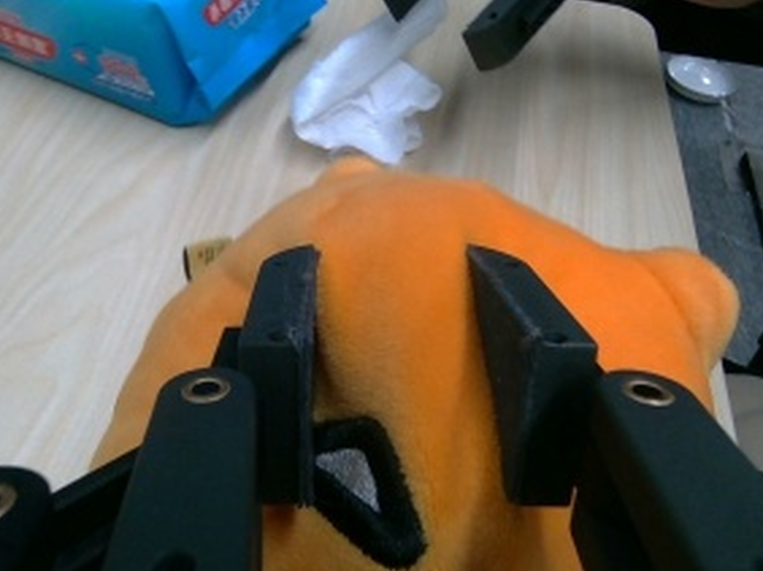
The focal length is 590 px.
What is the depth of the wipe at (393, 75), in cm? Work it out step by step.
True span: about 5.3 cm
Opposite edges: (334, 50), (440, 96)
Span in the image = sqrt((440 - 334)^2 + (96 - 50)^2) = 116 px
Depth = focal length * true span / span in the image = 590 * 5.3 / 116 = 27.0 cm
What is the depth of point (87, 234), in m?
0.24
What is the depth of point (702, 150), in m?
1.34
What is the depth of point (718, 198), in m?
1.25
